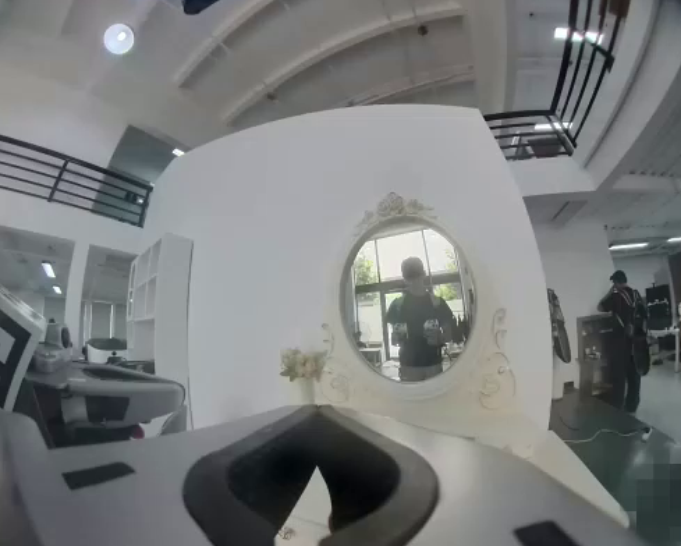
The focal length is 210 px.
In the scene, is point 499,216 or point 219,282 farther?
point 219,282

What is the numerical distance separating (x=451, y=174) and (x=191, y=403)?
2.043 meters

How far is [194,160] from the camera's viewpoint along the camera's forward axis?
1.893 metres

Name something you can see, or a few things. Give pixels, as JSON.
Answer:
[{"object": "mirror", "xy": [414, 302]}]

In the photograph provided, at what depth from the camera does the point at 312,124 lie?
43.65 inches

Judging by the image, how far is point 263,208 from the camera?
43.66 inches

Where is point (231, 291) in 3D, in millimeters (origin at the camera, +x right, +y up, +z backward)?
(-620, -97, -1105)

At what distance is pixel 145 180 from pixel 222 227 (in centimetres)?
342.6

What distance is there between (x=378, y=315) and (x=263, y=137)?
1.405m

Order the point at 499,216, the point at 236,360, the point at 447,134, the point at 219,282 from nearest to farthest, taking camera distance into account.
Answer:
1. the point at 499,216
2. the point at 447,134
3. the point at 236,360
4. the point at 219,282

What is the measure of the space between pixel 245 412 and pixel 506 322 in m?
1.241

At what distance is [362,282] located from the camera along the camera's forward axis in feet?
2.577

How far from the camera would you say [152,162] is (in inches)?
117.10

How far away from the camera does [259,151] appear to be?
4.201 feet

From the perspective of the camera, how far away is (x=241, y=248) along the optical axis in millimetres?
1130

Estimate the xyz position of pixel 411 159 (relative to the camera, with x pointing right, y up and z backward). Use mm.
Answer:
(287, 460, -800)

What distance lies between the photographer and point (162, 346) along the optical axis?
1102 millimetres

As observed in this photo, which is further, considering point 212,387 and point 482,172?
point 212,387
